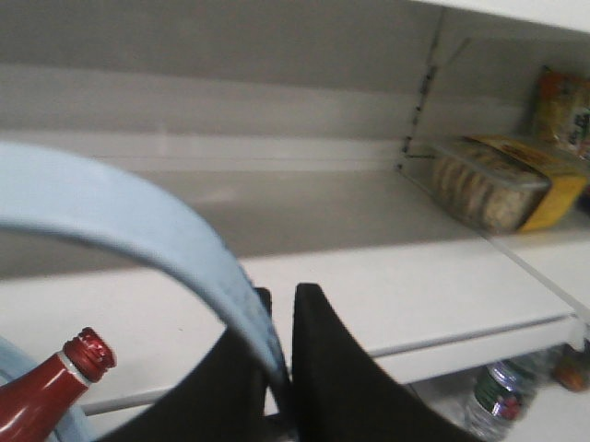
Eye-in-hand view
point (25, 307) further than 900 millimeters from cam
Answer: No
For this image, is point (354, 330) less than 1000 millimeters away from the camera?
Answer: Yes
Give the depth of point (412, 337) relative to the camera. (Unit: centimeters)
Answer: 41.9 centimeters from the camera.
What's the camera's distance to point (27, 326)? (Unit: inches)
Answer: Point (27, 326) sits about 13.3 inches away.
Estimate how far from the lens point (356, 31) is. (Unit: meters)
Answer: Roughly 0.620 meters from the viewpoint.
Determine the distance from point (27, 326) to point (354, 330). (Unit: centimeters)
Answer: 26.4 centimeters
